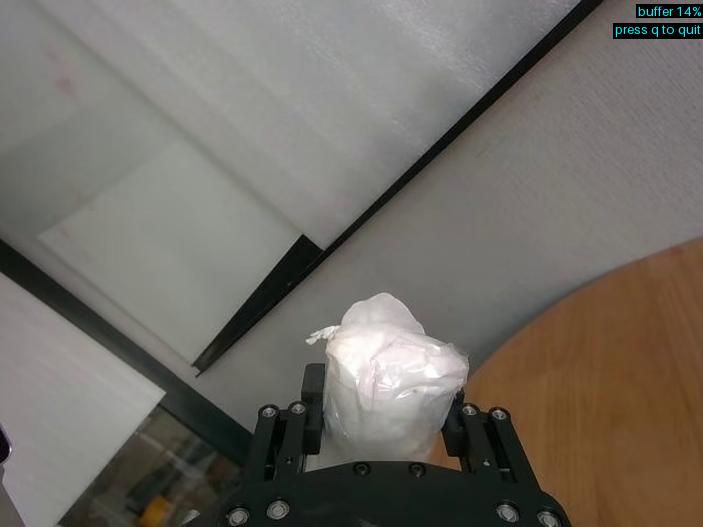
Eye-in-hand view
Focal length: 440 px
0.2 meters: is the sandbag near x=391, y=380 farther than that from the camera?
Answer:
no
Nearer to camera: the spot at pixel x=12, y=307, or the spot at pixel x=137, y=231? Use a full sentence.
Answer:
Comparing how far the spot at pixel x=12, y=307 and the spot at pixel x=137, y=231 are from the camera, the nearer is the spot at pixel x=137, y=231.
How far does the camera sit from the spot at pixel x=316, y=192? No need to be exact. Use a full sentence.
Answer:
In this image, the depth of the spot at pixel x=316, y=192 is roughly 0.62 meters.
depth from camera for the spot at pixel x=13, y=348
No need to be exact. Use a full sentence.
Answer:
Measured from the camera, the spot at pixel x=13, y=348 is 2.04 meters away.
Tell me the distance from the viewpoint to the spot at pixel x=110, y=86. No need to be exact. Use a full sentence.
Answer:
Seen from the camera, the spot at pixel x=110, y=86 lies at a depth of 0.72 meters.
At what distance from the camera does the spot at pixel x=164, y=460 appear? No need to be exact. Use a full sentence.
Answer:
The spot at pixel x=164, y=460 is at a depth of 2.33 meters.
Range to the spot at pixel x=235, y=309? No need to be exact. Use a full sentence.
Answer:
Relative to the camera, the spot at pixel x=235, y=309 sits at a depth of 1.15 meters.
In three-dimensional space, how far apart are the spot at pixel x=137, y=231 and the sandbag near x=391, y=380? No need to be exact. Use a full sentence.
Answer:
The estimated distance from the sandbag near x=391, y=380 to the spot at pixel x=137, y=231 is 1.13 meters.
